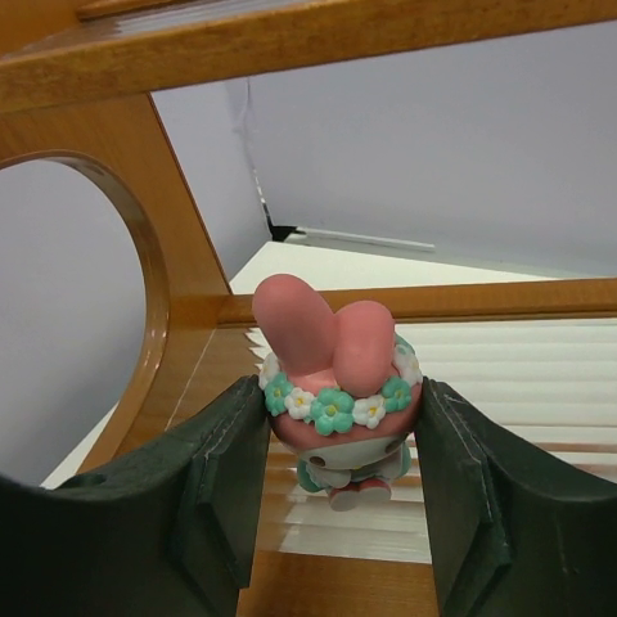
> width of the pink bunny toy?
I'd estimate 3.9 cm.
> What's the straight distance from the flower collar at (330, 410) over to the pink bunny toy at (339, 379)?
They're about 0.7 cm apart.
